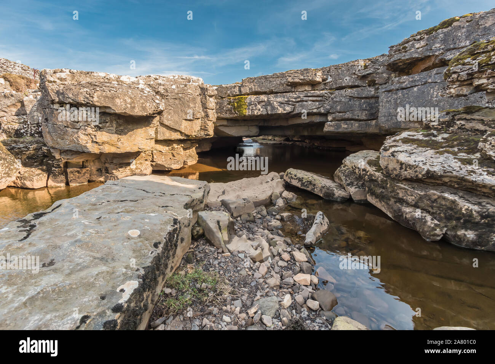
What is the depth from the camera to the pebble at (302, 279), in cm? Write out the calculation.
Opposite edges: (293, 277), (310, 280)
Physical span across the view ≈ 28.9 cm
Apparent span = √((310 − 293)² + (280 − 277)²) = 17 px
Focal length ≈ 210 px
Depth = focal length × physical span / apparent span = 210 × 28.9 / 17 = 357.0 cm
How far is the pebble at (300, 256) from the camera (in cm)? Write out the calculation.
Opposite edges: (292, 252), (307, 260)
Physical span across the view ≈ 34.2 cm
Apparent span = √((307 − 292)² + (260 − 252)²) = 17 px
Depth = focal length × physical span / apparent span = 210 × 34.2 / 17 = 422.5 cm
